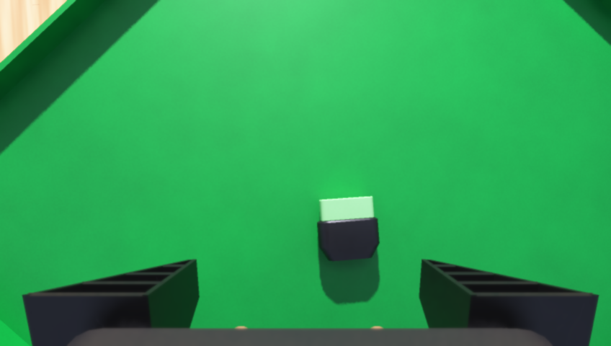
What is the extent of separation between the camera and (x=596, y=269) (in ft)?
0.65

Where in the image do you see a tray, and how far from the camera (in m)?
[296,129], 0.188 m

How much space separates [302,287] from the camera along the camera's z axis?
0.18 meters

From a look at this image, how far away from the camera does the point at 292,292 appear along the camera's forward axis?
18.3 cm

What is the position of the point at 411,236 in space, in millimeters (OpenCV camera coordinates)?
(50, 30, 190)

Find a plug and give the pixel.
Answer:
[347,228]

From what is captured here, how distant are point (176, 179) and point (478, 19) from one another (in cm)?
16.5

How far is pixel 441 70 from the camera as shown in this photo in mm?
197

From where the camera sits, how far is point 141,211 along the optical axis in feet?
0.59

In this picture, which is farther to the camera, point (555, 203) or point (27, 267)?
point (555, 203)

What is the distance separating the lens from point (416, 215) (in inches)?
7.51

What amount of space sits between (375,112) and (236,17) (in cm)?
7.9

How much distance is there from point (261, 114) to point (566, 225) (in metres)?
0.16

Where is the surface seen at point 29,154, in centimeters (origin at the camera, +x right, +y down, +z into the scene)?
(-12.1, -0.8, 17.6)

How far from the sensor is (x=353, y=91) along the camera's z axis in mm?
192

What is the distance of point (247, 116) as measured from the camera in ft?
0.61

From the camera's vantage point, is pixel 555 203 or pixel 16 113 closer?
pixel 16 113
